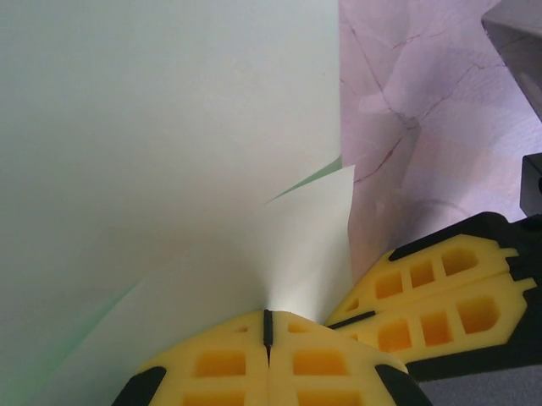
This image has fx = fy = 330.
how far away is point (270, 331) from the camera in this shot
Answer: 0.076 meters
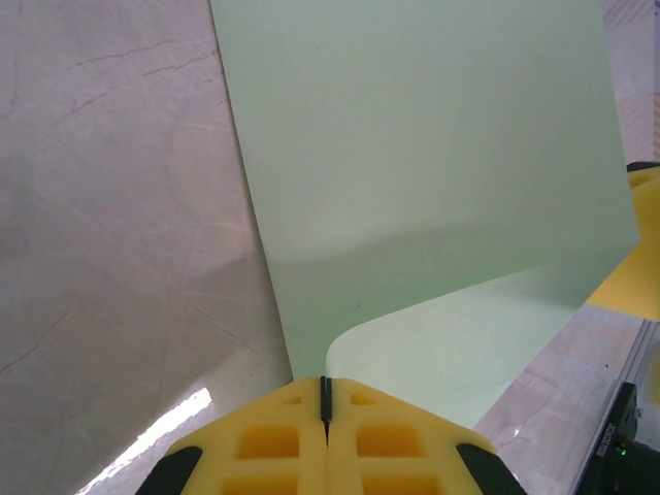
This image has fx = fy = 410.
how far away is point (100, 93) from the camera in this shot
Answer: 0.081 meters
